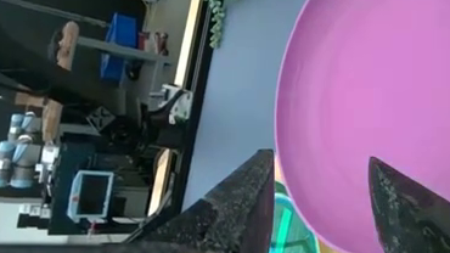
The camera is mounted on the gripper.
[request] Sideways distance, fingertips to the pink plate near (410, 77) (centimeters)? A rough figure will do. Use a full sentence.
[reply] The sideways correction needed to align the end effector with the pink plate near (410, 77) is 7 cm to the right.
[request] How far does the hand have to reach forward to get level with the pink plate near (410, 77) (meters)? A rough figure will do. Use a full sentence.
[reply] Along the gripper's pointing direction, the pink plate near (410, 77) lies ahead of the fingertips by 0.13 m.
